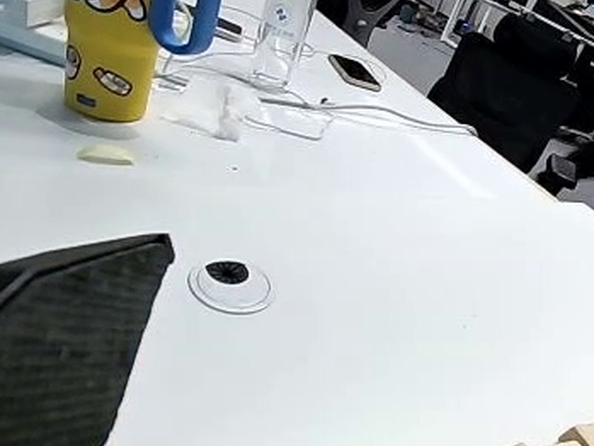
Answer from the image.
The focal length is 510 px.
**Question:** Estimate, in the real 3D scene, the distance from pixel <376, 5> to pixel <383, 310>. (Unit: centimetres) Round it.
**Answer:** Just about 172 cm.

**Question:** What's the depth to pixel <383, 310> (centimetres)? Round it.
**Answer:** 40 cm or so.

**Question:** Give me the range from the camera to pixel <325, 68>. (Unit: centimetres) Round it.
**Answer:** I'd say 93 cm.

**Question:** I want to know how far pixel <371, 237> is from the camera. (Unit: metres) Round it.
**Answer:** It's 0.49 m away.

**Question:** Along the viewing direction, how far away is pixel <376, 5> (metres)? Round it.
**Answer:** Looks like 1.87 m.

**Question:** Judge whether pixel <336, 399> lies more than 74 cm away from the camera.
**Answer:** No

